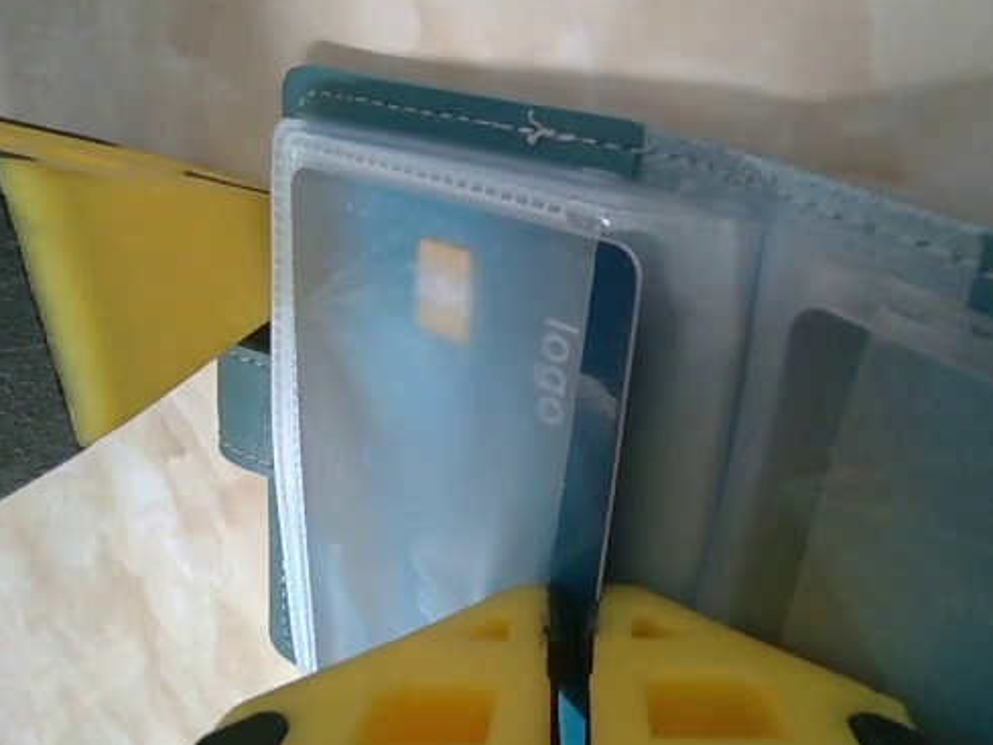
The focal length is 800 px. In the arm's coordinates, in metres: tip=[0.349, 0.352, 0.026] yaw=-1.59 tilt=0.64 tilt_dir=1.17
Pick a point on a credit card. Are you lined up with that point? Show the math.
Credit card: pixel (466, 331)
Going straight down, the gripper lands at: (634, 573)
Error right in the image ≈ -0.015 m
Error up in the image ≈ 0.034 m
Image right, in the arm's axes = (cos(yaw), sin(yaw)) = (cos(-1.59), sin(-1.59)) = (-0.019, -1.000)
Image up, in the arm's axes = (-sin(yaw), cos(yaw)) = (1.000, -0.019)
Move = error right × image right + error up × image up = -0.015 × (-0.019, -1.000) + 0.034 × (1.000, -0.019) = (0.034, 0.014) m
New position = tip + move = (0.349, 0.352) + (0.034, 0.014) = (0.383, 0.366) m
Length of the move = √(0.034² + 0.014²) = 0.037 m
Lined up (within 0.02 m)? 0.037 ≥ 0.02, so no
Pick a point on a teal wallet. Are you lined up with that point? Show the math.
Teal wallet: pixel (939, 484)
Going straight down, the gripper lands at: (634, 573)
Error right in the image ≈ 0.036 m
Error up in the image ≈ 0.027 m
Image right, in the arm's axes = (cos(yaw), sin(yaw)) = (cos(-1.59), sin(-1.59)) = (-0.019, -1.000)
Image up, in the arm's axes = (-sin(yaw), cos(yaw)) = (1.000, -0.019)
Move = error right × image right + error up × image up = 0.036 × (-0.019, -1.000) + 0.027 × (1.000, -0.019) = (0.026, -0.037) m
New position = tip + move = (0.349, 0.352) + (0.026, -0.037) = (0.375, 0.315) m
Length of the move = √(0.026² + (-0.037)²) = 0.045 m
Lined up (within 0.02 m)? 0.045 ≥ 0.02, so no
